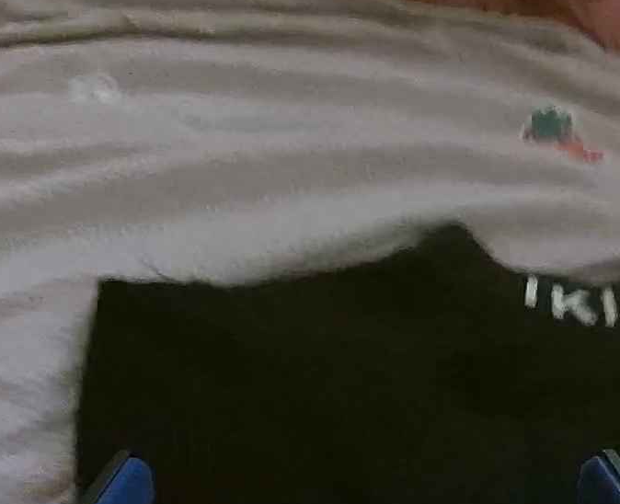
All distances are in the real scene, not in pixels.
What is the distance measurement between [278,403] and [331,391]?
0.76 inches

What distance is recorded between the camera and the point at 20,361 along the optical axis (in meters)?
0.192

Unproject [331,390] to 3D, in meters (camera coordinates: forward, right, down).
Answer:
(0.190, 0.007, 0.047)

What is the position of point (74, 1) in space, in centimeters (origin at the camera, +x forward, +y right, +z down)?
(39.2, -18.9, -20.1)

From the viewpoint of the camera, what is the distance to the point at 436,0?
0.423m

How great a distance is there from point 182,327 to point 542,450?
0.449ft

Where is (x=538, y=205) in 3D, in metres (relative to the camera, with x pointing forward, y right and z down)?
(0.292, 0.124, -0.027)

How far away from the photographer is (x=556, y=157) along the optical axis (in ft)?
1.088

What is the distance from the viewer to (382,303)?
0.740 feet

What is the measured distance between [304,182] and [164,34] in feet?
0.654

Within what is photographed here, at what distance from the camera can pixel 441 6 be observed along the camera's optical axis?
42.1 cm

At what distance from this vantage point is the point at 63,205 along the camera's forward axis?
0.820 ft

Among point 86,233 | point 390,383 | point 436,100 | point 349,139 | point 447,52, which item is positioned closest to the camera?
point 390,383

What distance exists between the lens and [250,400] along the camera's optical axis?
0.183 metres

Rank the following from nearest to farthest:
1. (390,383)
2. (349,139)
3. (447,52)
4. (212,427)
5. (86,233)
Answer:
(212,427)
(390,383)
(86,233)
(349,139)
(447,52)

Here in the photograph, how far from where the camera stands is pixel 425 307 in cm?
22.5

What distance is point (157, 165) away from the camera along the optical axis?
271mm

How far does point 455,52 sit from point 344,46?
3.44 inches

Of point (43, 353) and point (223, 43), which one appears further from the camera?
point (223, 43)

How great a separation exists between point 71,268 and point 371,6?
304 mm

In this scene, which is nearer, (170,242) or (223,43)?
(170,242)

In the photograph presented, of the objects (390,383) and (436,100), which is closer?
(390,383)

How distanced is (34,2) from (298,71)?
234mm
